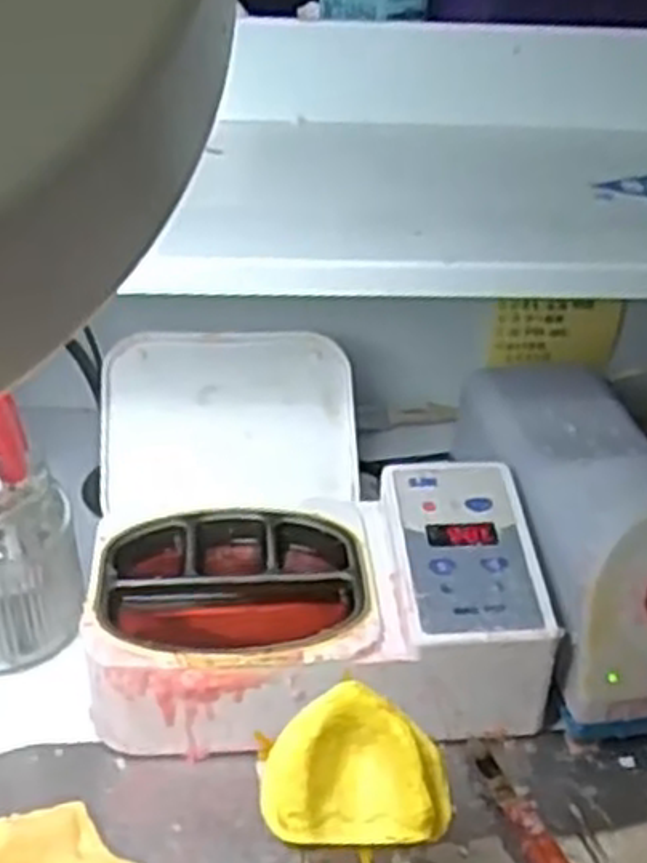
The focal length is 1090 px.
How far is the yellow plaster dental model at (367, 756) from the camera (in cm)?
36.6
